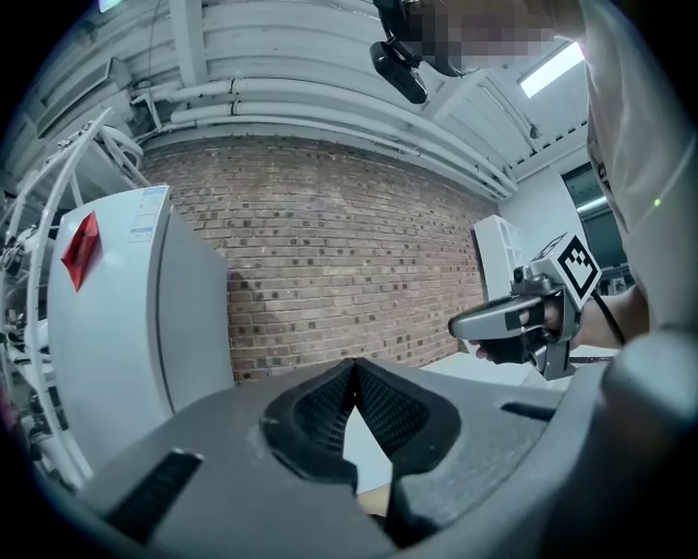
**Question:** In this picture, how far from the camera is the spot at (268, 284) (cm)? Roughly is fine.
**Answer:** 83 centimetres.

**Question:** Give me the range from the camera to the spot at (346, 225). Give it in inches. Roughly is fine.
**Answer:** Roughly 41 inches.

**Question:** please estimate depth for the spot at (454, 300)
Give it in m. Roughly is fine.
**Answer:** The camera is 1.29 metres from the spot at (454, 300).

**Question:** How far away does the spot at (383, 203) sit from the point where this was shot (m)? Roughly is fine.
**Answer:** 1.19 metres or so.

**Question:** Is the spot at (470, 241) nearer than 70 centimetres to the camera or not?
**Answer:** No.

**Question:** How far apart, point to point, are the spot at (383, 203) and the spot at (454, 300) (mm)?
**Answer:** 1009 millimetres

